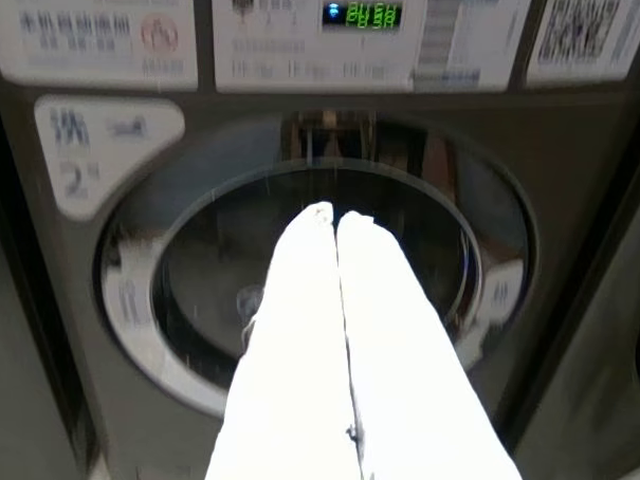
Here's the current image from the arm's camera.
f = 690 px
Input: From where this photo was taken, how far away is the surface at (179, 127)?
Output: 69.1 centimetres
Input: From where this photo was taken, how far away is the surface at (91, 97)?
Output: 66.5 centimetres
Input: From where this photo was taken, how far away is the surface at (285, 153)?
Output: 73.3 centimetres
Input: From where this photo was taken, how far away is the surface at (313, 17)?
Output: 62.2 centimetres
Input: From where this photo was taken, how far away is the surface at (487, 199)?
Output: 80.0 centimetres
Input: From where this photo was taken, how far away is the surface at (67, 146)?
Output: 70.0 centimetres
